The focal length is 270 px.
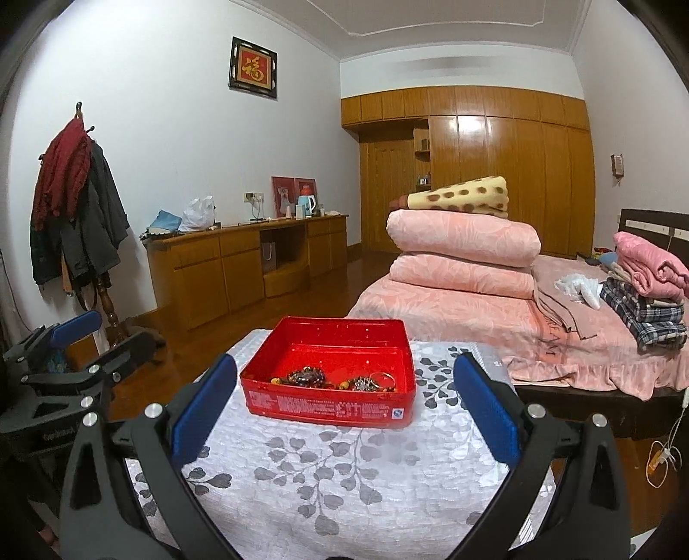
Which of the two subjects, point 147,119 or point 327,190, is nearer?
point 147,119

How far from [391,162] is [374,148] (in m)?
0.383

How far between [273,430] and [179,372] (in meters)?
1.205

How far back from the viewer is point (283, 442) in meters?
0.300

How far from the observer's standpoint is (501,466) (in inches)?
8.89

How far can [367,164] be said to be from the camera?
3.935 metres

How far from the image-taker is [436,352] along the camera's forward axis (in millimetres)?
506

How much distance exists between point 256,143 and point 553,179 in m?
3.409

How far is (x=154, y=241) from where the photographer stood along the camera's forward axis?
1.321 m

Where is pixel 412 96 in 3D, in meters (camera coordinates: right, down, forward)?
(0.905, -2.521, 2.852)

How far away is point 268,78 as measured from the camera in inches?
83.04

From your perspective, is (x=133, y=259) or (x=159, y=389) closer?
(x=159, y=389)

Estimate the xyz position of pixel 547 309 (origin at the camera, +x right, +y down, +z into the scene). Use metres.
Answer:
(0.727, 0.095, 0.751)

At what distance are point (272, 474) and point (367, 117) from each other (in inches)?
156.82

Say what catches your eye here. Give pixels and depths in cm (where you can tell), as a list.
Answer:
- bed (452,310): 86.1 cm
- stand (107,307)
- spotted yellow blanket (463,198): 95.4 cm
- framed red character (253,69): 191.4 cm

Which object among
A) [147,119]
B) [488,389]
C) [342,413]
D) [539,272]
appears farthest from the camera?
[147,119]

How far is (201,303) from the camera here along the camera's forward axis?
156.2 cm

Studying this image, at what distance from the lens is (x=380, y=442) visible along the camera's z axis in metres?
0.301
